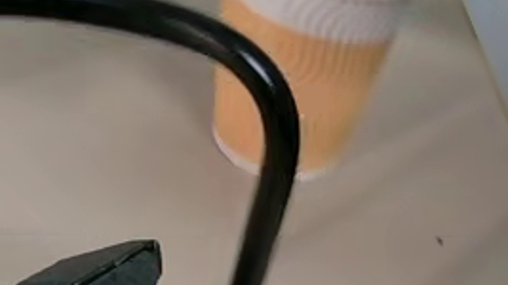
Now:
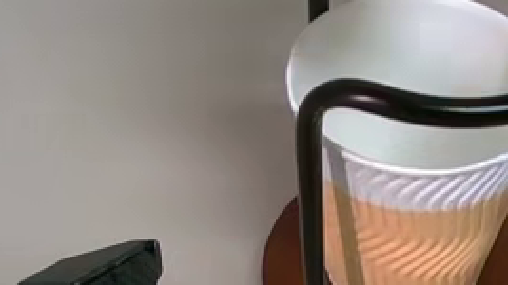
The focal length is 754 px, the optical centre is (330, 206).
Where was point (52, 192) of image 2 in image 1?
out of view
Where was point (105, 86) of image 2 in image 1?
out of view
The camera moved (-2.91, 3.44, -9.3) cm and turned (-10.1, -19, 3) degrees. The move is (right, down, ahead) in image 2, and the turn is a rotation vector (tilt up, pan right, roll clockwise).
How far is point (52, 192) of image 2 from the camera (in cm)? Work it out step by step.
In image 1: out of view, so can't triangulate
Depth ~ 29.4 cm
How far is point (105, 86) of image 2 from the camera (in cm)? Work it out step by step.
In image 1: out of view, so can't triangulate
Depth ~ 33.3 cm
